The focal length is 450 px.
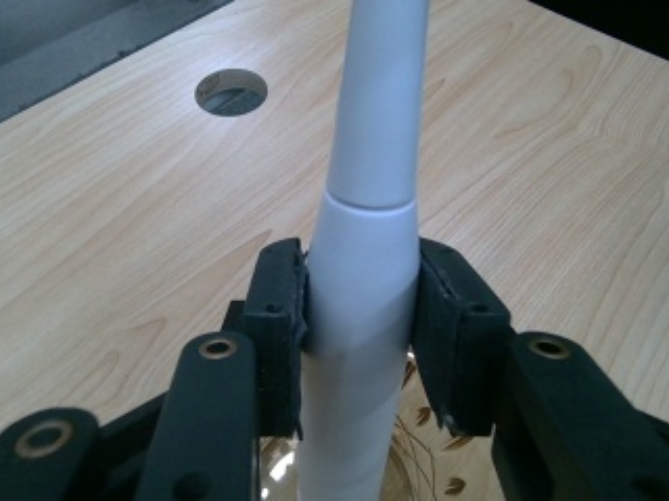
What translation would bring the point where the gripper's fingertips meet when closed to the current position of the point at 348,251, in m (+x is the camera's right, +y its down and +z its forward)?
(-0.001, -0.006, -0.027)

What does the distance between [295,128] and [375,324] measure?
221 mm

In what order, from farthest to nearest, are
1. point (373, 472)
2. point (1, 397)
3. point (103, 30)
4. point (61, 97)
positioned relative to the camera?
1. point (103, 30)
2. point (61, 97)
3. point (1, 397)
4. point (373, 472)

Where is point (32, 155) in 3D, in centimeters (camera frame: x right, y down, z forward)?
(-18.4, -5.8, 26.3)

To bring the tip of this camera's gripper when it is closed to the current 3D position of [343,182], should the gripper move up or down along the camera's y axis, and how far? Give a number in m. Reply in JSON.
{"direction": "up", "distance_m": 0.019}

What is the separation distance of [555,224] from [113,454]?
0.254 meters

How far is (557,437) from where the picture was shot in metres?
0.056

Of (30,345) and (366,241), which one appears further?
(30,345)

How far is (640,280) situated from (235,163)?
230 millimetres

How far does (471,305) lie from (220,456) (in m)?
0.047

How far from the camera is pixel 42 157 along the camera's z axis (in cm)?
26.3

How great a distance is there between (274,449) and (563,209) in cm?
20.4

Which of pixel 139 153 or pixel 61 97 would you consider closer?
pixel 139 153

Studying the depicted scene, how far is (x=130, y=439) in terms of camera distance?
6.4 centimetres

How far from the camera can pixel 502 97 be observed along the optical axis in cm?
31.6

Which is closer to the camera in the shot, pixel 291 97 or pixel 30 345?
pixel 30 345

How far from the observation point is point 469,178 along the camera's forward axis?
0.900ft

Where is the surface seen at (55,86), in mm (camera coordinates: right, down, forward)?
(-707, -417, 1095)

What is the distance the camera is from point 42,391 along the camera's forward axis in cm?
19.2

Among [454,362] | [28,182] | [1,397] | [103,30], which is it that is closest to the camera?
[454,362]

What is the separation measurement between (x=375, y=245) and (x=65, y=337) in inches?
7.31

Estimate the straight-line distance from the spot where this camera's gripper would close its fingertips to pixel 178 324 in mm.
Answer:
131

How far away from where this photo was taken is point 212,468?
49 mm

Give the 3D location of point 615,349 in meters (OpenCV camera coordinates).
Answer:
(0.133, 0.047, 0.222)

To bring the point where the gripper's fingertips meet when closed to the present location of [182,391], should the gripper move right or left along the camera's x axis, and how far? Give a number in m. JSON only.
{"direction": "left", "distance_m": 0.024}

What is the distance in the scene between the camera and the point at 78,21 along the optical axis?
1.234 meters

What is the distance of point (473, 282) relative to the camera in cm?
8.5
